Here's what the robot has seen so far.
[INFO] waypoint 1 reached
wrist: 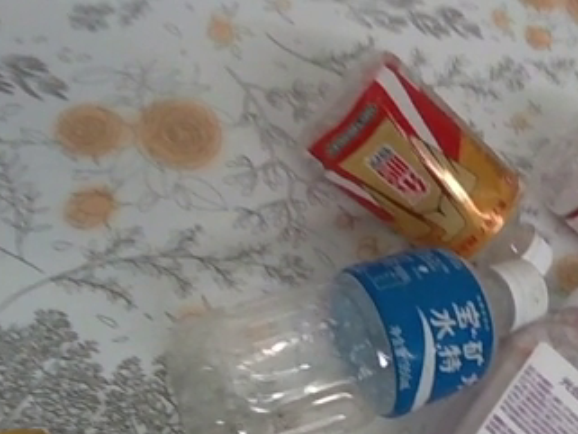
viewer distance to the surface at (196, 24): 38.0 cm.
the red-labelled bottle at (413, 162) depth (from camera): 30.6 cm.
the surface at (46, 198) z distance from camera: 32.6 cm.
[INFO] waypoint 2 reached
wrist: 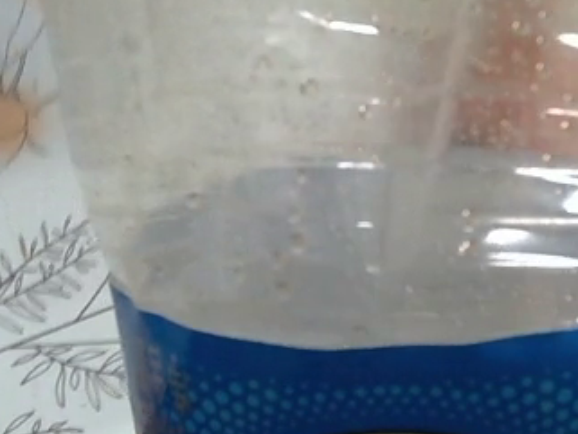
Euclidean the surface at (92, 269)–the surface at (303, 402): 14.3 cm.
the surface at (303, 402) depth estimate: 5.2 cm.
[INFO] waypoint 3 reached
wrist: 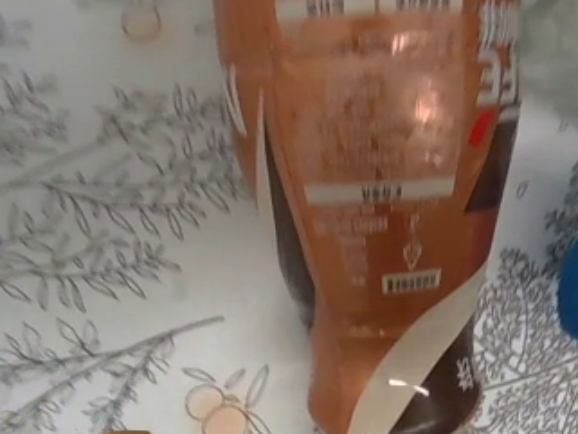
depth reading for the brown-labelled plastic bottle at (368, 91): 11.4 cm.
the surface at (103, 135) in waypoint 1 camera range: 34.4 cm.
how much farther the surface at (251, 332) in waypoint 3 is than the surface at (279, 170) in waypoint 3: 4.5 cm.
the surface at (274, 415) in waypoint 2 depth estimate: 5.3 cm.
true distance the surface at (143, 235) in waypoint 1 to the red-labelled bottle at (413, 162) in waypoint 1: 12.5 cm.
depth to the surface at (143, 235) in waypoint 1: 32.9 cm.
